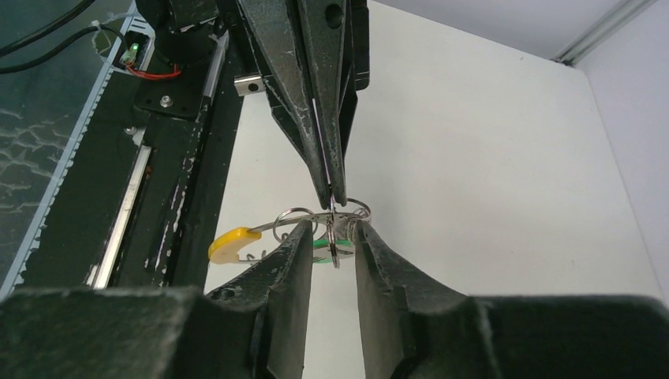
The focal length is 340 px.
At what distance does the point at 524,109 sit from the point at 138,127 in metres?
0.635

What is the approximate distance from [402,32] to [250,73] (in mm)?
499

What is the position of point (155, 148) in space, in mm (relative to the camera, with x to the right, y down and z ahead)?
(-211, -48, 389)

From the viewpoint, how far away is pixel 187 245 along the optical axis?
1.198 feet

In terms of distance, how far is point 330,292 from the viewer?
0.389m

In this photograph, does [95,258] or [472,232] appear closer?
[95,258]

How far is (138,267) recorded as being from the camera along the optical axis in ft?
1.106

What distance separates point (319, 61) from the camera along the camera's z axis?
0.475 feet

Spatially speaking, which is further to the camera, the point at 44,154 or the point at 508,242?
the point at 508,242

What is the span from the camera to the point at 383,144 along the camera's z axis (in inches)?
19.61

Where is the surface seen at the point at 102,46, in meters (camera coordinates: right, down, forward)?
(-0.293, -0.177, 0.417)

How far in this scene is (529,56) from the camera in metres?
0.710

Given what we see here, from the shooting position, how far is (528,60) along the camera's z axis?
2.308ft

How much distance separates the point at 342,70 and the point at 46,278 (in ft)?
1.095

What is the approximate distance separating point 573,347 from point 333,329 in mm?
371

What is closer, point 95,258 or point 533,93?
point 95,258

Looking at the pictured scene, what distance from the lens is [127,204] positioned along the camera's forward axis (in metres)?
0.355
